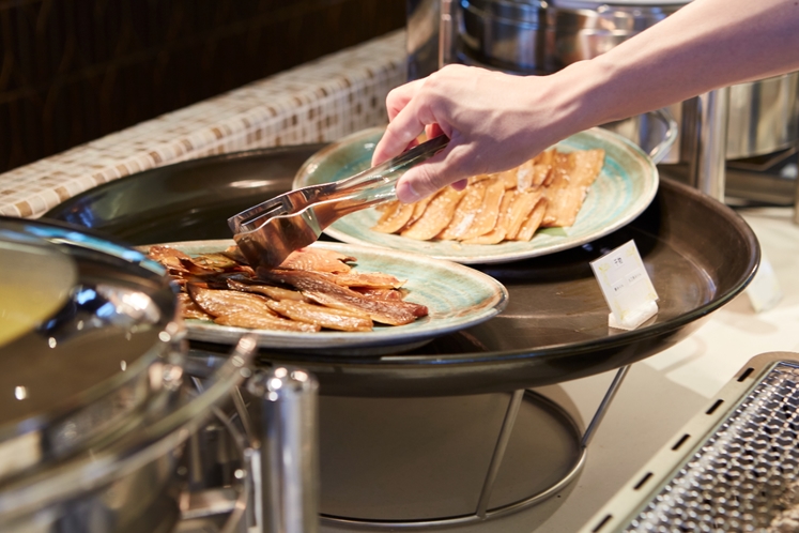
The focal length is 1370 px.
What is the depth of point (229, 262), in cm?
105.6
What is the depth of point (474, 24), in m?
1.595
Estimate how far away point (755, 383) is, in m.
0.984
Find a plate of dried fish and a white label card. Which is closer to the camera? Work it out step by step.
Plate of dried fish: at (501, 199), depth ≈ 123.6 cm
White label card: at (626, 287), depth ≈ 104.3 cm
Compare the depths: 104.3 < 123.6
Closer to the camera: white label card
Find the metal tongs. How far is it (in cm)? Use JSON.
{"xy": [318, 208], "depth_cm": 104.5}
